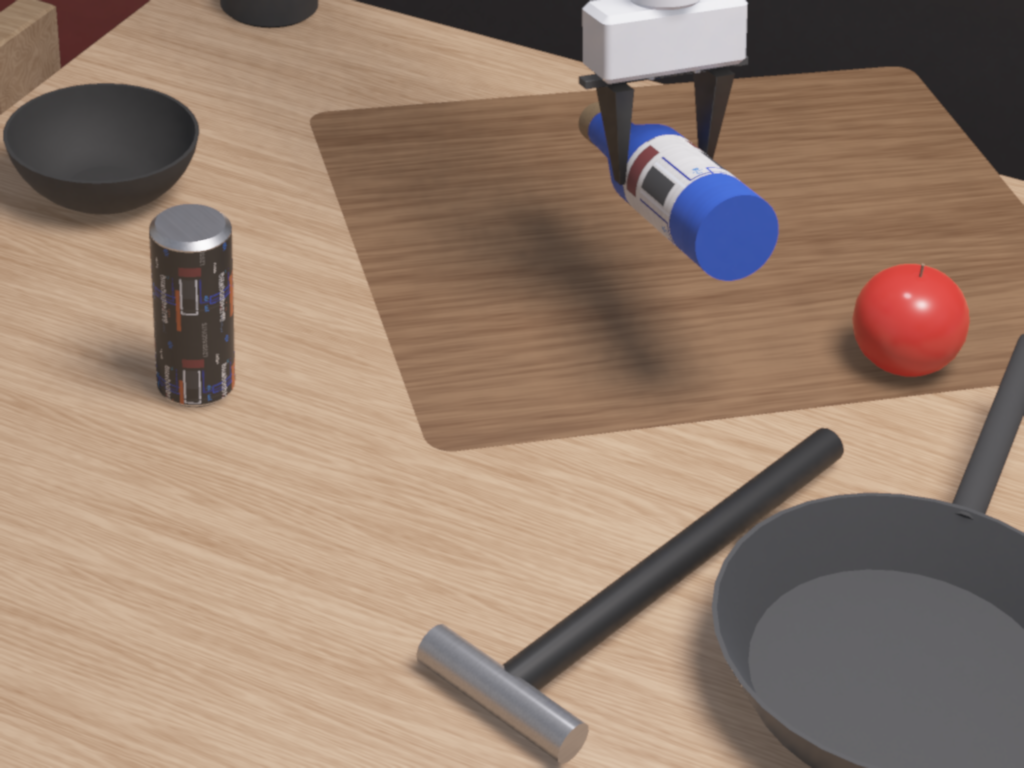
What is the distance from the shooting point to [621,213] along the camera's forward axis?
163.4cm

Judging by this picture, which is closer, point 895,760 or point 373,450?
point 895,760

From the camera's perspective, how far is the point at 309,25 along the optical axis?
1.843 metres

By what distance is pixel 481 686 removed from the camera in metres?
1.193

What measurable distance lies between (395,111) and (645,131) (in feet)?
1.154

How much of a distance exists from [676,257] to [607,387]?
0.579 ft

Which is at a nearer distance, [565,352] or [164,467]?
[164,467]

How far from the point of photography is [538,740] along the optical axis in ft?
3.844

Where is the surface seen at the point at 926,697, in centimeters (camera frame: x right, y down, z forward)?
(24.5, 18.5, 123.2)

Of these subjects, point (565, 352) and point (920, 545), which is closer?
point (920, 545)

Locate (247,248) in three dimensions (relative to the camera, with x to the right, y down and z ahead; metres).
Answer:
(-0.198, -0.101, 1.563)

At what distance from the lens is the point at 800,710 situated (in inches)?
47.92

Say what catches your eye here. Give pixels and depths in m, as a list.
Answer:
- bottle (691,199): 1.356 m
- bowl (101,145): 1.642 m

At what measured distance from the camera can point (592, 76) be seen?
139.5 centimetres

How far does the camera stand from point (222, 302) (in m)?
1.365

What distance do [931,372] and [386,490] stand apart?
1.315 ft

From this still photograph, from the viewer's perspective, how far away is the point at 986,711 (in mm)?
1226

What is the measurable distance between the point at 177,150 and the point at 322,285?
0.185m
